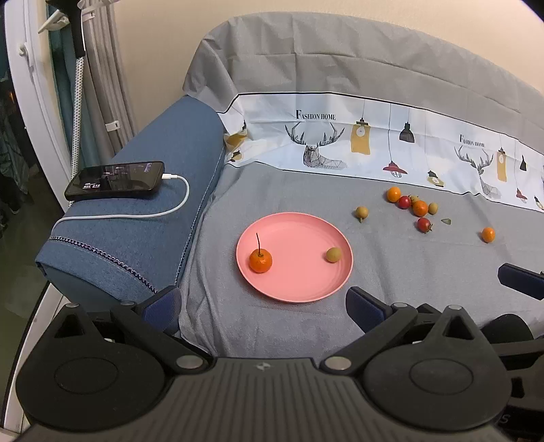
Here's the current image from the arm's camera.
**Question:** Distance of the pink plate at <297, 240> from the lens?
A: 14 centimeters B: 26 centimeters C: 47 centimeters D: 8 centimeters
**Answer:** C: 47 centimeters

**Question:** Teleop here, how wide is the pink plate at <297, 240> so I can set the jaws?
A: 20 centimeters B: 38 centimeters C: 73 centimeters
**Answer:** A: 20 centimeters

